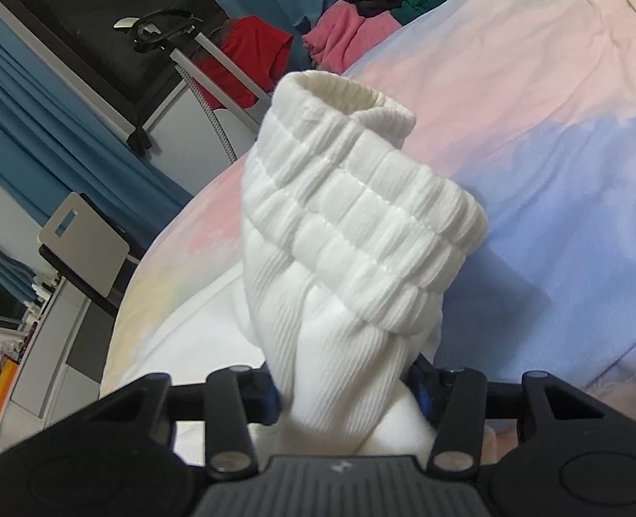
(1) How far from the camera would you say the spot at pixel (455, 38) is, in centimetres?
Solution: 36.4 cm.
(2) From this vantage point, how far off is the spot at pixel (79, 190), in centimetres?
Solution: 161.8 cm.
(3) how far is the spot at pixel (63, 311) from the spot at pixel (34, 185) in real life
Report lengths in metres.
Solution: 0.848 m.
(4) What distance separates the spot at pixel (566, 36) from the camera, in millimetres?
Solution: 241 mm.
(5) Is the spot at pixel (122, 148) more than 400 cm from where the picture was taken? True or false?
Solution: False.
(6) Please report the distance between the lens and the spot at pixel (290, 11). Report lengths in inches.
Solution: 50.7 in.
